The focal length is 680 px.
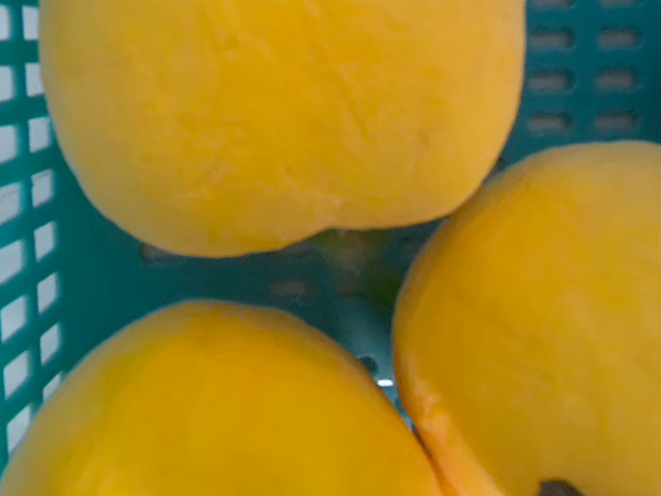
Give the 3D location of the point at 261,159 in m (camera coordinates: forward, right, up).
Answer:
(0.090, -0.009, 0.011)

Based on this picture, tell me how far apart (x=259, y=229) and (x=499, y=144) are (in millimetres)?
36

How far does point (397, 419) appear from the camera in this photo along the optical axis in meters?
0.110

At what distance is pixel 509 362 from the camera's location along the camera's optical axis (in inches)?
4.27

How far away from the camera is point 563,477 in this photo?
10.6 centimetres

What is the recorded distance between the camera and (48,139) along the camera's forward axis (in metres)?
0.136

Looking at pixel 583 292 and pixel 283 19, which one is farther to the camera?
pixel 583 292

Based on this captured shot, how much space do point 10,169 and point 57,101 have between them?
39 millimetres

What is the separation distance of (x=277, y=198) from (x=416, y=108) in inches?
0.84

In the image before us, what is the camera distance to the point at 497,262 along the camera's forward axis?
110 mm

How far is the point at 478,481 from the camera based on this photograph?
0.367 feet

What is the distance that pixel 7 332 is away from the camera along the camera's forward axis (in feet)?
0.410

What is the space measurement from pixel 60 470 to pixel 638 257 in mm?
82

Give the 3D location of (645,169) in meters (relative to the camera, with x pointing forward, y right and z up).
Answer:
(0.113, 0.045, 0.012)

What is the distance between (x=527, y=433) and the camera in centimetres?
10.8

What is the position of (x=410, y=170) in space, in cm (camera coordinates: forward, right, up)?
(9.6, 1.0, 1.0)

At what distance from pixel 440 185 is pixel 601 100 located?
0.086 meters

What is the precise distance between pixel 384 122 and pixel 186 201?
0.092 feet

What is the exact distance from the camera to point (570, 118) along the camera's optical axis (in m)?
0.168
